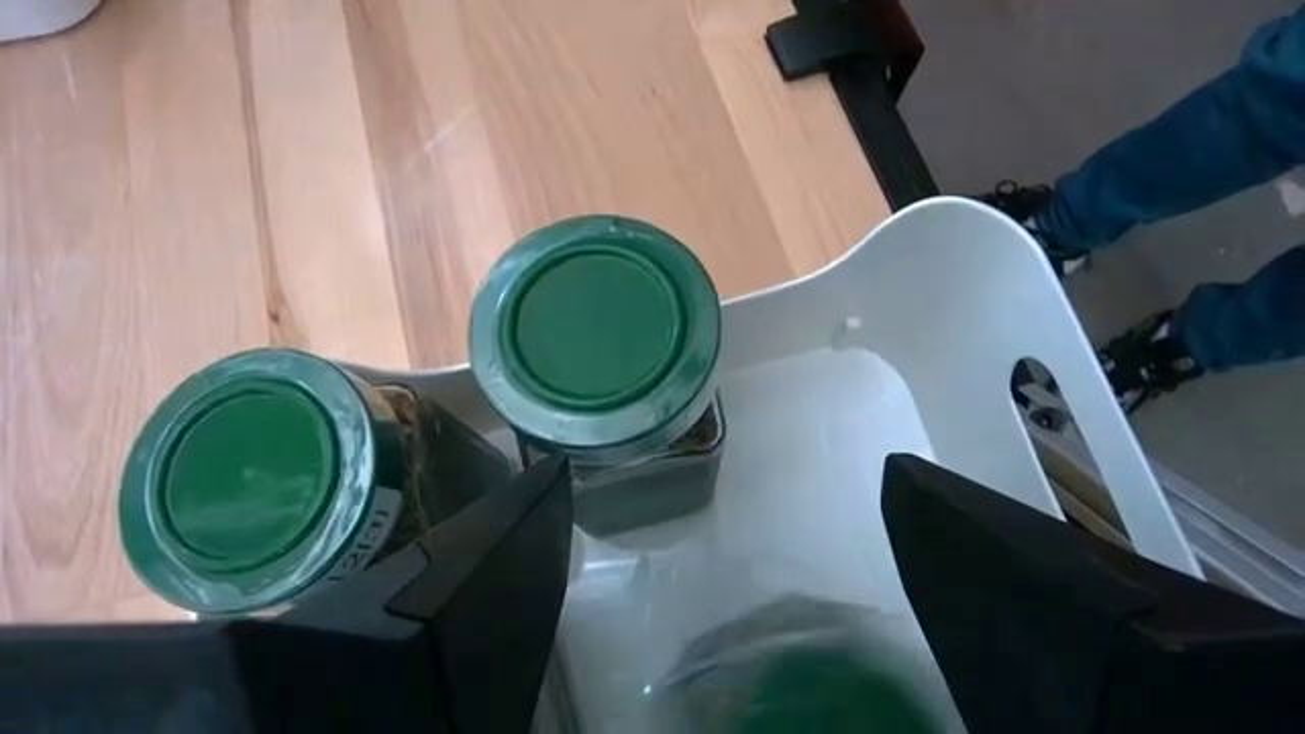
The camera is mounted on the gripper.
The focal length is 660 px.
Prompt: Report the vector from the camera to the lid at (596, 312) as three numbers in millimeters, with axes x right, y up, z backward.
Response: (-11, 11, -117)

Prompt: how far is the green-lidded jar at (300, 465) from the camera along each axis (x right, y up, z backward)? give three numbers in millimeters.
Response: (-62, -16, -114)

